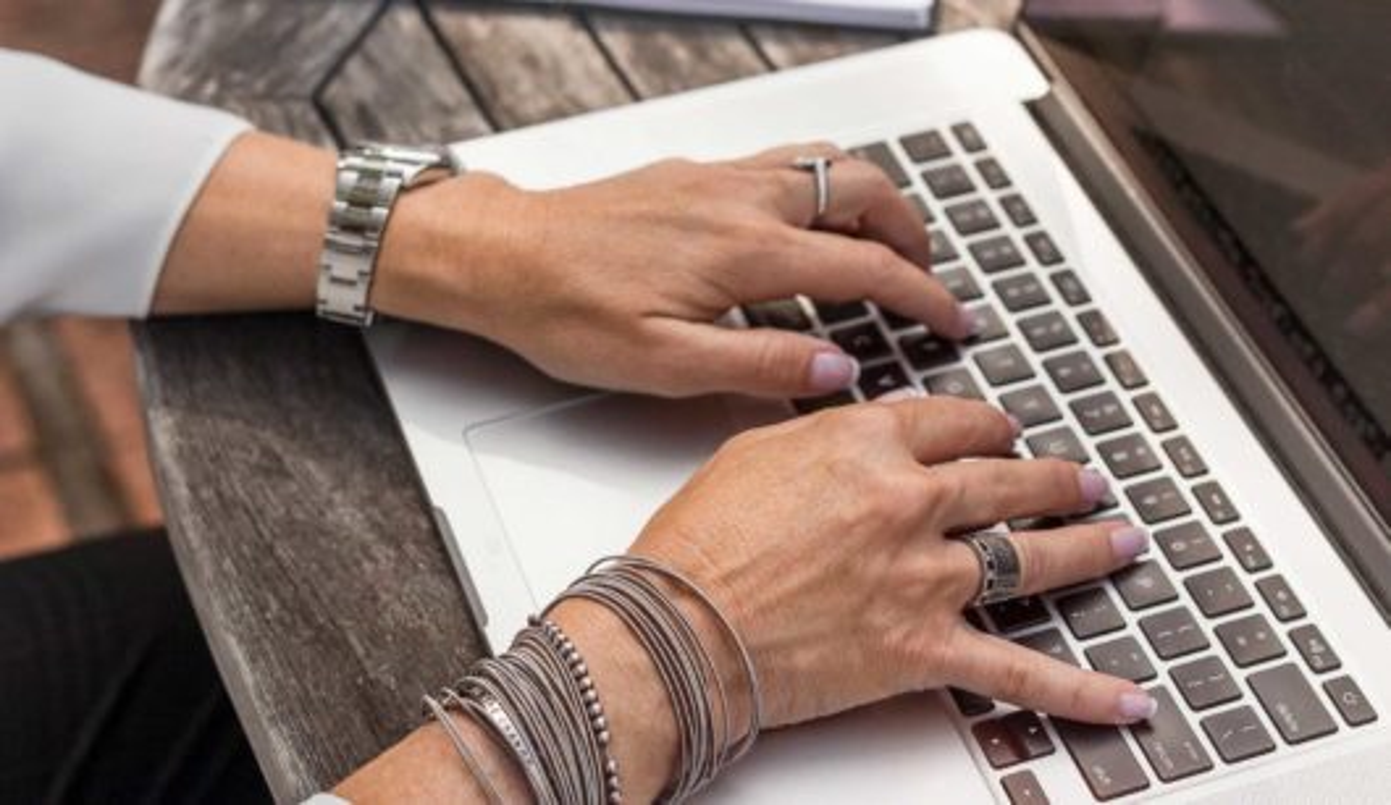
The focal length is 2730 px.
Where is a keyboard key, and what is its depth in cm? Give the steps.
Position in the image: (1171, 740)
Endpoints: (1150, 690), (1187, 774)
Span in the image = √((1187 − 1150)² + (774 − 690)²) = 92 px
Actual span ≈ 2.3 cm
Distance from the camera = focal length × actual span ÷ span in the image = 2730 × 2.3 ÷ 92 = 68.2 cm
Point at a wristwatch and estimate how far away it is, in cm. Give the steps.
Position in the image: (368, 221)
Endpoints: (326, 318), (402, 148)
Span in the image = √((402 − 326)² + (318 − 148)²) = 186 px
Actual span ≈ 5.4 cm
Distance from the camera = focal length × actual span ÷ span in the image = 2730 × 5.4 ÷ 186 = 79.3 cm
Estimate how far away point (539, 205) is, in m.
0.785
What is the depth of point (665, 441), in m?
0.765
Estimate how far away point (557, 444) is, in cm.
76.1
